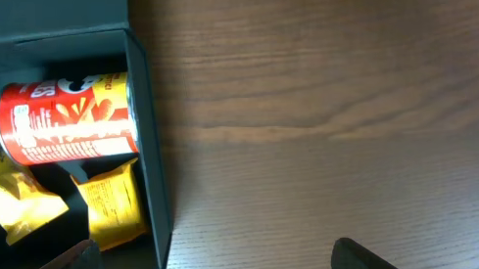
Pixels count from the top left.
> If a grasp were aimed at the exact centre of this view, on which side of the gripper would the yellow packet at pixel column 23, row 206 be, right or left?
Left.
> Suppose the picture is rotated 180 degrees. Which side of the gripper would the red can at pixel column 63, row 118 then be on, right or left?
Right.
